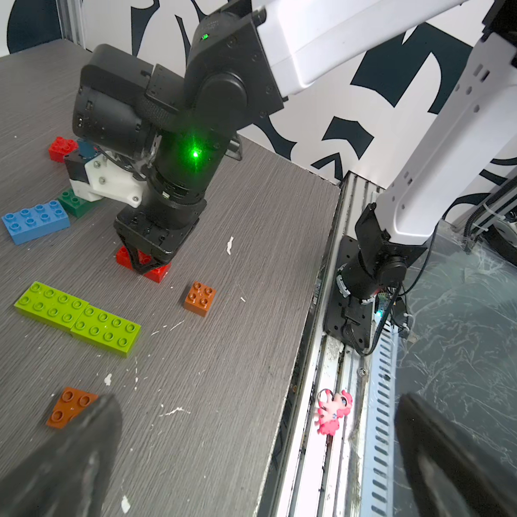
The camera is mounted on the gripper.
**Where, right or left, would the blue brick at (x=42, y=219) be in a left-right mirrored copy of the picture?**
right

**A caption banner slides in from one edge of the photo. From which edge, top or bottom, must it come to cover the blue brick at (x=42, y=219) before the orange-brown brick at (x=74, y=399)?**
top

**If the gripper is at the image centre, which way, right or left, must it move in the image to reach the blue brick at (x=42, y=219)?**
left

